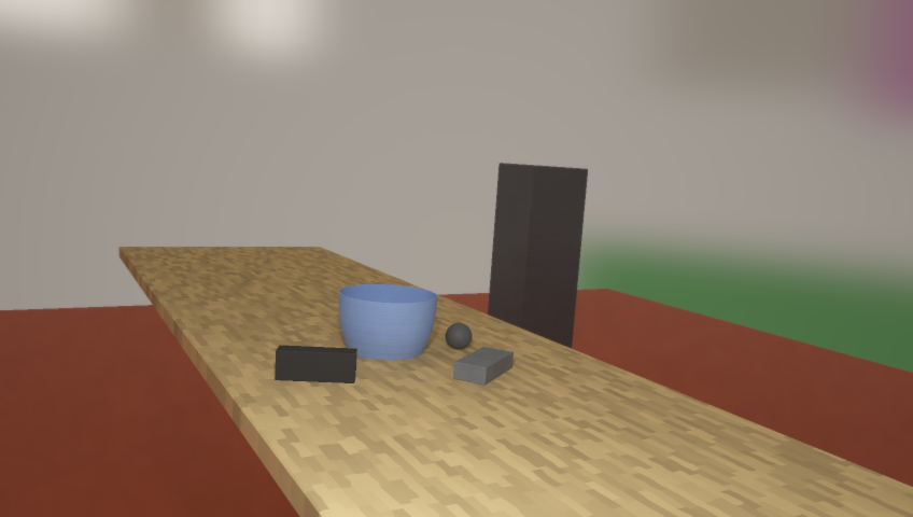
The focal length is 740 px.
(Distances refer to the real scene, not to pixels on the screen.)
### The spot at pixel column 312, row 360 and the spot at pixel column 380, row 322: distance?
0.137 m.

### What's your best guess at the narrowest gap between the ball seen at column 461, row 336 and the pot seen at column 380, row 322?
0.027 m.

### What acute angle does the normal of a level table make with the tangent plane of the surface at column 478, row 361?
88°.

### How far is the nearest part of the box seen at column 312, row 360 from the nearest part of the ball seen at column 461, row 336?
0.210 m.

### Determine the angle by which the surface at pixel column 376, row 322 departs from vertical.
6°.

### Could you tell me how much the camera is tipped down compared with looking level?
8°.

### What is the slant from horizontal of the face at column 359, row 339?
74°.

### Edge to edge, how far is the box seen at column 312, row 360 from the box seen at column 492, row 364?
0.133 m.

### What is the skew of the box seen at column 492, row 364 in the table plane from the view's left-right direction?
65°.

